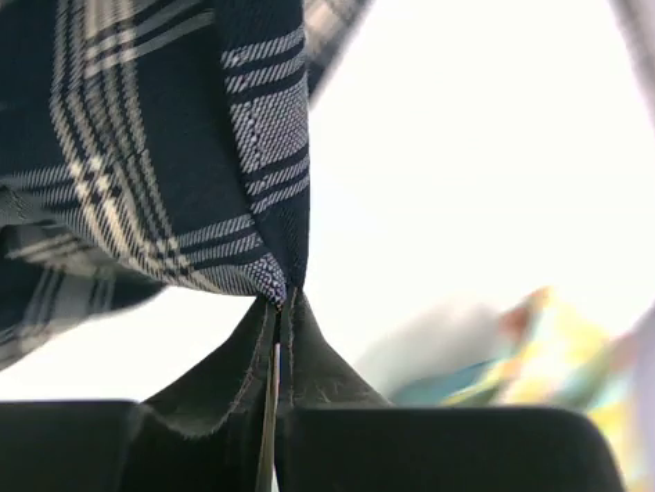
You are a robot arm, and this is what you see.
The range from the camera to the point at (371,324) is 39.2 centimeters.
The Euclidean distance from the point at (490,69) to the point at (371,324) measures 21.3 centimeters.
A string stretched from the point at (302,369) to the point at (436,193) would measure 33.2 centimeters.
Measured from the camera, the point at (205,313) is 32.5 centimeters away.
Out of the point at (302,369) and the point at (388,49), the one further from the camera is the point at (388,49).
